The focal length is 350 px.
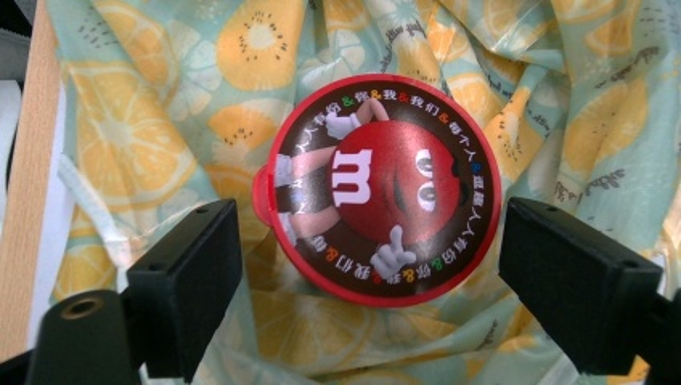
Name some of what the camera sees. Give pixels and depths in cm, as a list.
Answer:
- lid (383, 191): 8.7 cm

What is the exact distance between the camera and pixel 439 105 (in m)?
0.092

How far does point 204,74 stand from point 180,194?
67mm

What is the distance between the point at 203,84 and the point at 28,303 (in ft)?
0.404

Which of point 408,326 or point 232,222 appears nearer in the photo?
point 232,222

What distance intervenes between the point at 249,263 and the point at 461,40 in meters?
0.147

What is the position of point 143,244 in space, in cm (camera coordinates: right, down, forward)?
(-6.0, 1.6, 10.6)

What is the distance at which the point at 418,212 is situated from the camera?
3.45 inches

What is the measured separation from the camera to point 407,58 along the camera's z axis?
0.510 feet

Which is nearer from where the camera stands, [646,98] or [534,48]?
[646,98]

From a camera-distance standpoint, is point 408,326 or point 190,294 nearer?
point 190,294

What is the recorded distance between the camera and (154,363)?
6.3cm

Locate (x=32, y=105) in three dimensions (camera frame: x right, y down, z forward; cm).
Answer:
(-15.7, -4.5, 17.8)

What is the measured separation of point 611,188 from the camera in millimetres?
119

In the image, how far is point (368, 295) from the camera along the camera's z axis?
8.3 cm

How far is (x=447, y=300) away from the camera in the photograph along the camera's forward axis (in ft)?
0.465

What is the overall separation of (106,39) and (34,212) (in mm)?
102

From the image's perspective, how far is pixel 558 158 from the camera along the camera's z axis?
0.549 feet
